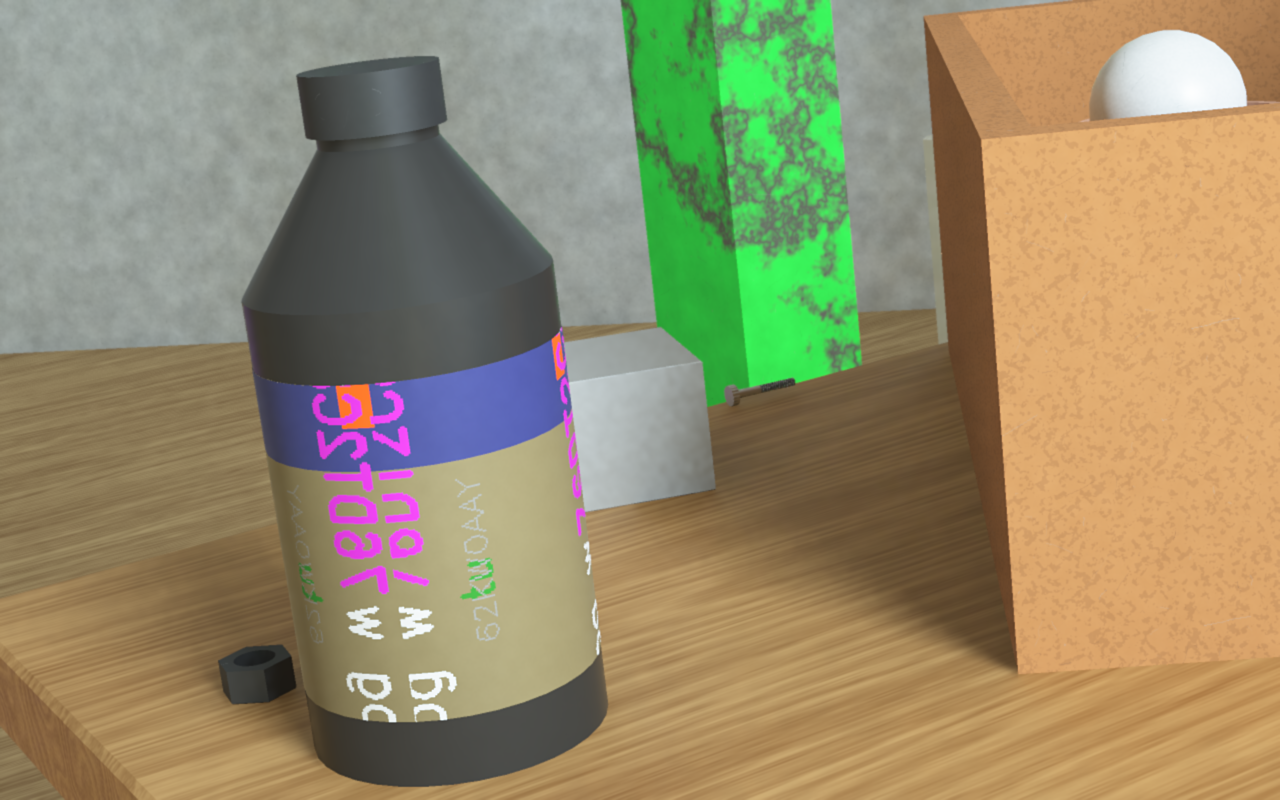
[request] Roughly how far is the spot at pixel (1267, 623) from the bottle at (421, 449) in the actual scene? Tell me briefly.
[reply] Just about 0.19 meters.
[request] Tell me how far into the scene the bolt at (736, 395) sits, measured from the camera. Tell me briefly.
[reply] The bolt at (736, 395) sits about 0.71 meters away.
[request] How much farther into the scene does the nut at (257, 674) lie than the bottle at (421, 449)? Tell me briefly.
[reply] Around 0.07 meters deeper.
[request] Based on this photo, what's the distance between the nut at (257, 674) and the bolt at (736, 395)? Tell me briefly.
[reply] I'd say 0.25 meters.
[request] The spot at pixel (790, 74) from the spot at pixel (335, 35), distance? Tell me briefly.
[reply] About 2.51 meters.
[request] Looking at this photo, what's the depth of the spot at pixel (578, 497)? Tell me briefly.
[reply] It's about 0.45 meters away.
